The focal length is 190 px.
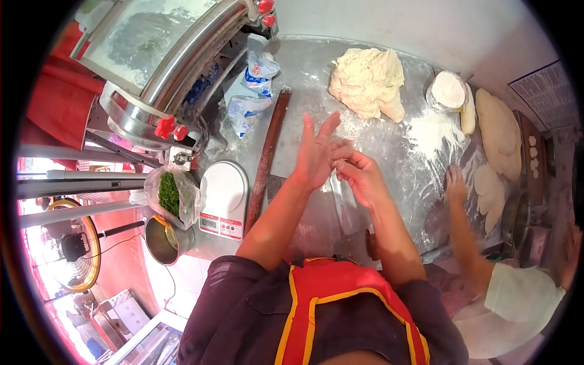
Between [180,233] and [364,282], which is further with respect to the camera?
[180,233]

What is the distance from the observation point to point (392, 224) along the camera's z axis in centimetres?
31.7

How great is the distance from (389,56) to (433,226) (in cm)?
56.6

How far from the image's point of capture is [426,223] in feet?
1.724

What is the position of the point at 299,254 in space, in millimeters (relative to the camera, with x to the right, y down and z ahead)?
(-15, 214, 548)

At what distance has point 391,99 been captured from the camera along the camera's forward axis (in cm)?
44.1

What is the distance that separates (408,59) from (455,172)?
0.453 meters

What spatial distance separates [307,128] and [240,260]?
25.4cm

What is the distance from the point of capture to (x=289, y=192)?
1.050 feet

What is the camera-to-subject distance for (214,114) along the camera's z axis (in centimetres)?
51.6

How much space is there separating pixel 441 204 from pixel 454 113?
14.21 inches

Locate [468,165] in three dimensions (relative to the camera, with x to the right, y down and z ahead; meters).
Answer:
(0.650, -0.077, 0.522)

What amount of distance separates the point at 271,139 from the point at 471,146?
791mm

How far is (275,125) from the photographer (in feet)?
1.599

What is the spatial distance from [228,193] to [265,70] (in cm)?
34.4

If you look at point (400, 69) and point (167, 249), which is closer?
point (400, 69)

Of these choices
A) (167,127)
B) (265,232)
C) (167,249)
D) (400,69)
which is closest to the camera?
(167,127)

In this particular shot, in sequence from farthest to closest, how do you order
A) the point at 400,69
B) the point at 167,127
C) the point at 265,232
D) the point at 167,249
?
the point at 167,249 → the point at 400,69 → the point at 265,232 → the point at 167,127

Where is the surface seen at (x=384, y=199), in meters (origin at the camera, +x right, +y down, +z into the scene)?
(0.146, 0.025, 0.317)

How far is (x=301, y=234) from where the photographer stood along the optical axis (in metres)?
0.522

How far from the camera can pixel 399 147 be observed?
0.522 meters

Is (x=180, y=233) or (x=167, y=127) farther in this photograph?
(x=180, y=233)

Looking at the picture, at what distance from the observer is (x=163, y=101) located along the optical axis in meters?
0.210
